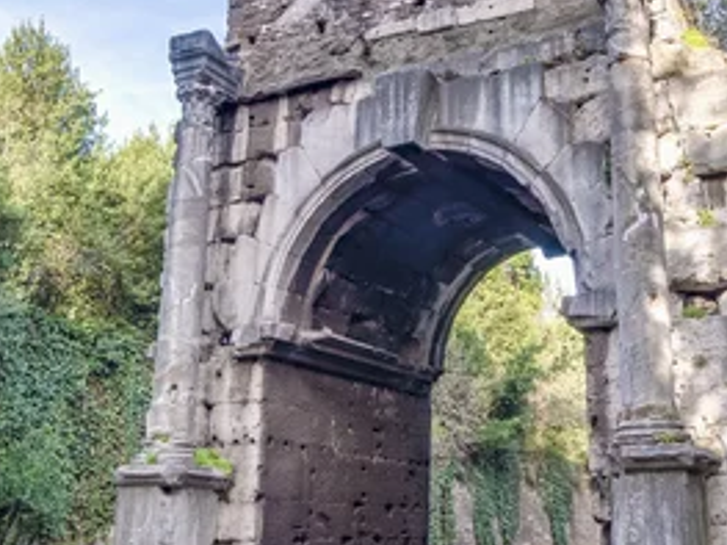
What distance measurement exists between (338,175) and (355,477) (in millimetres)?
3220

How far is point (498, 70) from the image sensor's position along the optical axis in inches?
371

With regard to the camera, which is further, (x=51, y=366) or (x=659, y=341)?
(x=51, y=366)

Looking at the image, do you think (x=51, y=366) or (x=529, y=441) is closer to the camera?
(x=51, y=366)

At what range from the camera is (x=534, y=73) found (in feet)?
30.3

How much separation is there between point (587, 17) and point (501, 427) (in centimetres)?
1727

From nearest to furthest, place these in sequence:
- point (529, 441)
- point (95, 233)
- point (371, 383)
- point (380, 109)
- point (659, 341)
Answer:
1. point (659, 341)
2. point (380, 109)
3. point (371, 383)
4. point (95, 233)
5. point (529, 441)

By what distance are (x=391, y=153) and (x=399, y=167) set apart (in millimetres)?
215

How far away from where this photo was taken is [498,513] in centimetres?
2633

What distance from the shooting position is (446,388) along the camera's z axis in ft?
80.7

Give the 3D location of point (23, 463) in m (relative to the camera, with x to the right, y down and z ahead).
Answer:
(-4.71, 2.63, 15.65)

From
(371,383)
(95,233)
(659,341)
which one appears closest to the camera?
(659,341)

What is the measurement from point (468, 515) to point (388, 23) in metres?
16.8

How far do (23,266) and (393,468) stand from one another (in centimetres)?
1146

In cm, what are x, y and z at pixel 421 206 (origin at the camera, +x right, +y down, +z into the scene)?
(59, -67, 1083)

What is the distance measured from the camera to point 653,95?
832cm

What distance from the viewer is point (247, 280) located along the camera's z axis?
1031 cm

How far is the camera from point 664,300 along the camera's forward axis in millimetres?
7809

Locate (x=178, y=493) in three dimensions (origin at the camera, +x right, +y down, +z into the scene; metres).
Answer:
(-1.52, 1.83, 9.25)

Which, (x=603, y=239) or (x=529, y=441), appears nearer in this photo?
(x=603, y=239)

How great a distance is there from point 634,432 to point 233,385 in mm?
4054

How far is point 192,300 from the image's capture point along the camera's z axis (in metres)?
10.2

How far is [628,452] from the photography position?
724 cm
